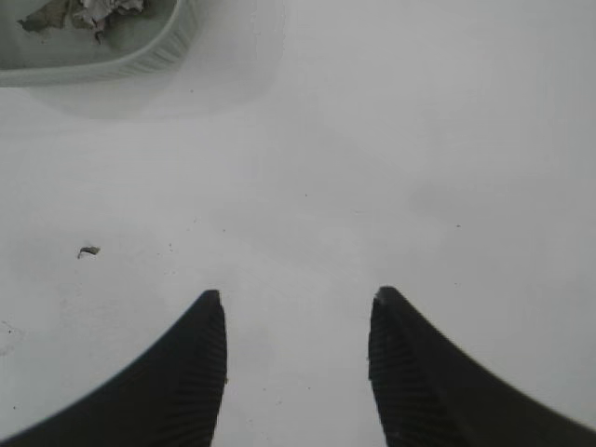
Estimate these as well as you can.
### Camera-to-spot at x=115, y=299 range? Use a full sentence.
The range from the camera to the spot at x=115, y=299 is 11.4 inches.

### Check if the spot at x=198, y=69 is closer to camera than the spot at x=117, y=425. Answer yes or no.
No.

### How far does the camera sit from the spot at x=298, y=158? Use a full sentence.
In camera coordinates, the spot at x=298, y=158 has a depth of 11.3 inches.

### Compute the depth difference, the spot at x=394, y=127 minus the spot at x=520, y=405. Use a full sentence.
Relative to the camera, the spot at x=394, y=127 is deeper than the spot at x=520, y=405 by 8.7 inches.

